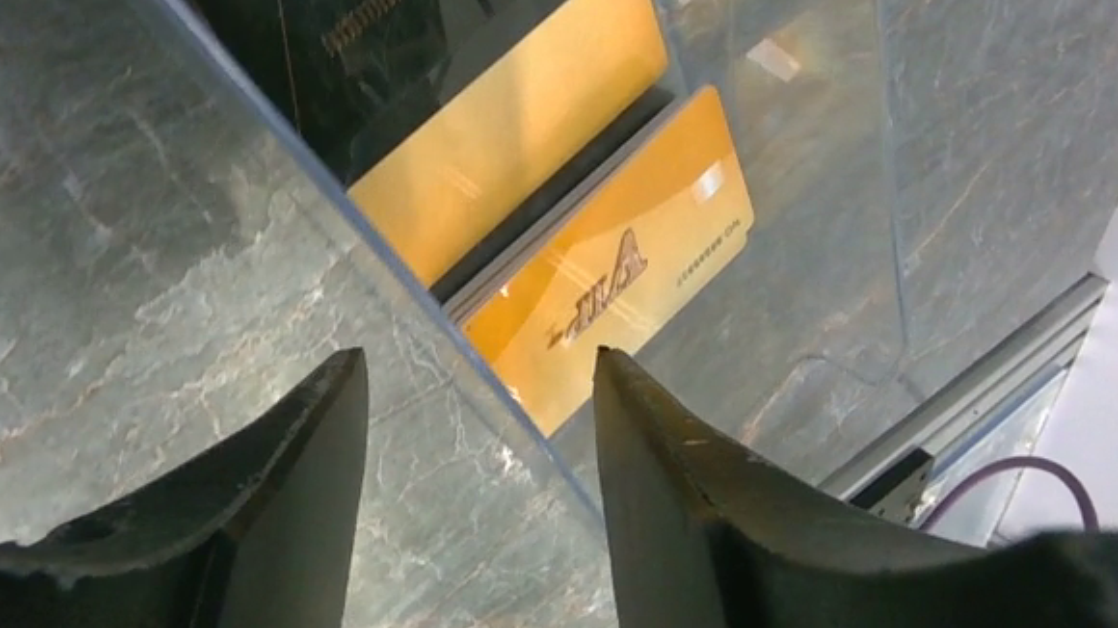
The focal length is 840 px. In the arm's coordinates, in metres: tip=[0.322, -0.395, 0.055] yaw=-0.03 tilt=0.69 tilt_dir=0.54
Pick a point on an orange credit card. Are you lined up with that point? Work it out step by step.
Orange credit card: pixel (650, 232)
Where the gripper would land if lowered straight down: (362, 264)
Error right in the picture ≈ 0.067 m
Error up in the picture ≈ -0.004 m
Picture right, in the arm's axes = (cos(yaw), sin(yaw)) = (cos(-0.03), sin(-0.03)) = (1.000, -0.030)
Picture up, in the arm's axes = (-sin(yaw), cos(yaw)) = (0.030, 1.000)
Move = error right * picture right + error up * picture up = 0.067 * (1.000, -0.030) + (-0.004) * (0.030, 1.000) = (0.067, -0.006) m
Target = tip + move = (0.322, -0.395) + (0.067, -0.006) = (0.389, -0.401) m
Length of the move = sqrt(0.067^2 + (-0.006)^2) = 0.067 m
Lined up (within 0.02 m)? 0.067 >= 0.02, so no
